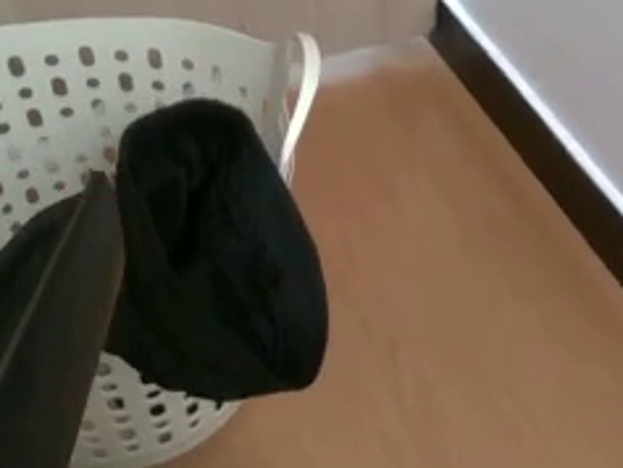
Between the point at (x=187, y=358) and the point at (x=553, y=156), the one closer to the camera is the point at (x=187, y=358).
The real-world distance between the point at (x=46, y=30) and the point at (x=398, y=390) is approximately 533 mm.
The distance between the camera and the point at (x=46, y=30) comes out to 860 mm.
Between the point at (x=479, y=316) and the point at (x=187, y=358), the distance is 504 mm.
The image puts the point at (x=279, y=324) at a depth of 642 mm.
